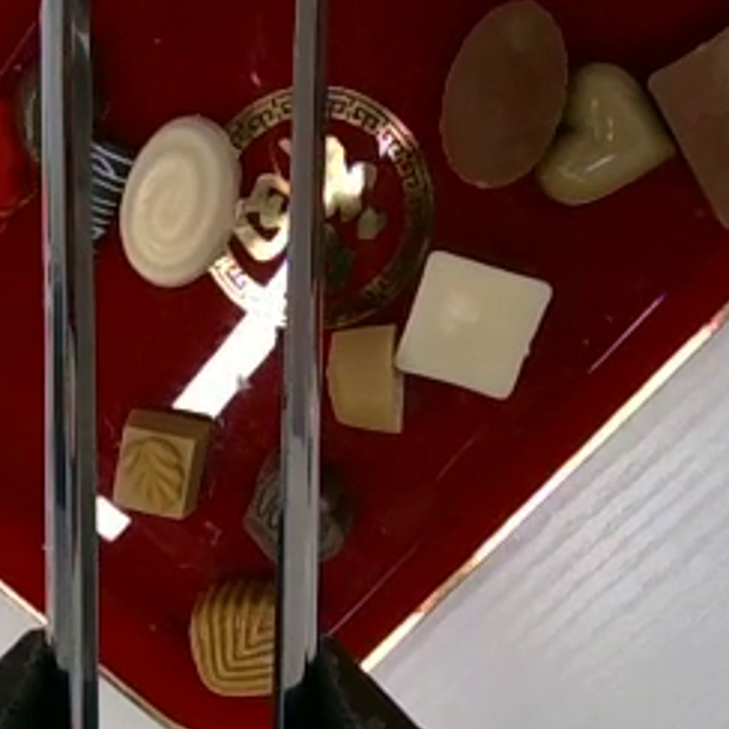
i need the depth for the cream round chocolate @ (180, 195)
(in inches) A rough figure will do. The depth is 10 inches.
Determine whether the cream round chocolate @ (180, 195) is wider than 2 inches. no
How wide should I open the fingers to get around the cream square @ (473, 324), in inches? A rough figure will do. Best guess: 1 inch.
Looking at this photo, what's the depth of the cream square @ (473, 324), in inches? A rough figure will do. Maybe 10 inches.
